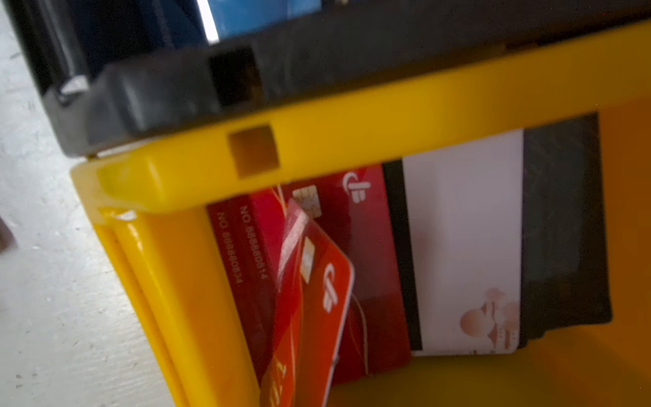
Find the distance between the black bin @ (164, 86) and the camera.
Answer:
Looks like 49 mm.
How far away does the yellow bin @ (366, 112) sit from the point where this was shot?
Answer:
It's roughly 52 mm from the lens.
Camera distance of the spot at pixel (0, 151)?
Answer:
119 mm.
